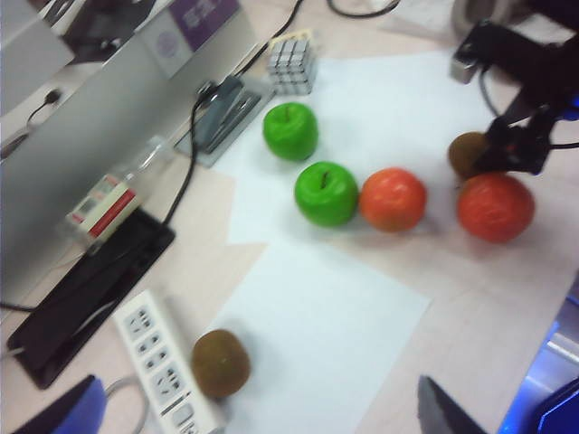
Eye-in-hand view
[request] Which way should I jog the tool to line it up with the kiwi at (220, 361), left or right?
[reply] left
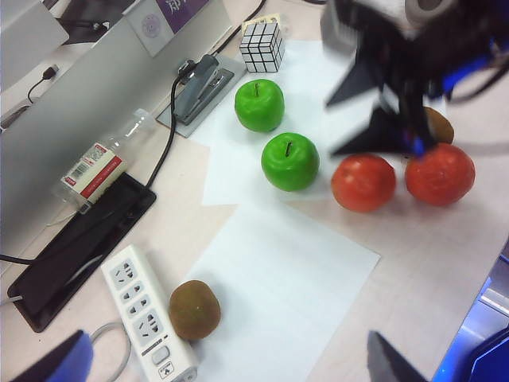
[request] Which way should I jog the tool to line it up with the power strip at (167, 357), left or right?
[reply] left
